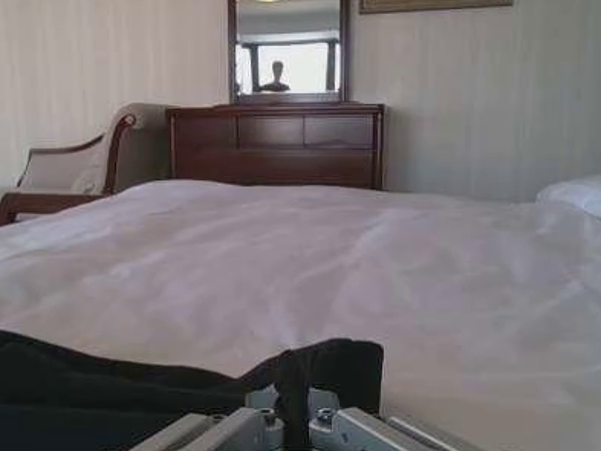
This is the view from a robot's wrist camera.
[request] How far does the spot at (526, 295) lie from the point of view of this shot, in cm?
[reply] 61.7 cm
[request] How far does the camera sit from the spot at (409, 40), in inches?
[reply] 134.7 in
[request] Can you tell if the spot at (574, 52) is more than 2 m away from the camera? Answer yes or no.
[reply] Yes
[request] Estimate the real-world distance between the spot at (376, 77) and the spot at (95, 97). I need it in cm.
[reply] 178.1 cm
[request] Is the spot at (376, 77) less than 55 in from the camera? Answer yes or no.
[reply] No
